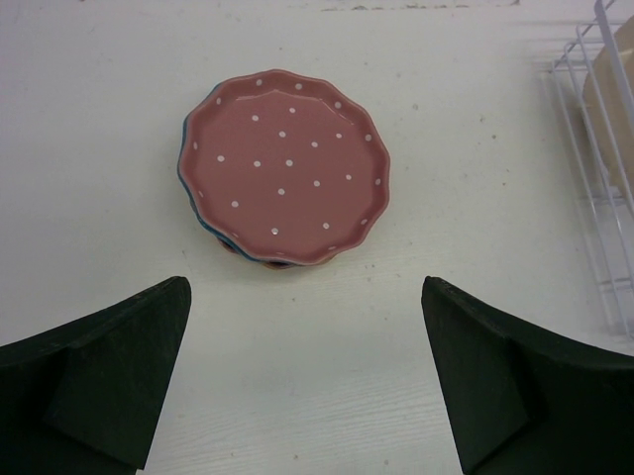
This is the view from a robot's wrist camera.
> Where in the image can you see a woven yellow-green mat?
The camera can't see the woven yellow-green mat from here.
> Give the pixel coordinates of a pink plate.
column 286, row 165
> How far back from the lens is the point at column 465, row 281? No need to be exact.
44 cm.
